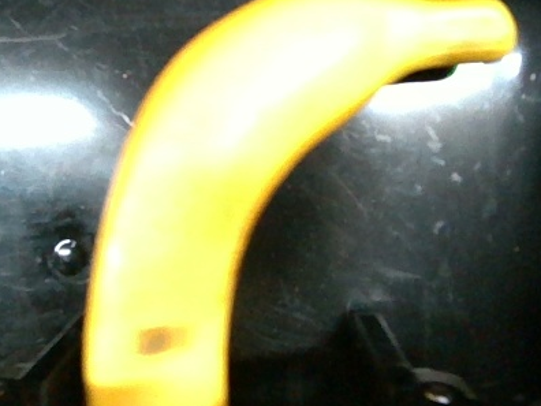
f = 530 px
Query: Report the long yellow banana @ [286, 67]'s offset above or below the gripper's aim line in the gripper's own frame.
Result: Estimate: 8.4 centimeters up.
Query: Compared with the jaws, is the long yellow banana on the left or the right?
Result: The long yellow banana? right.
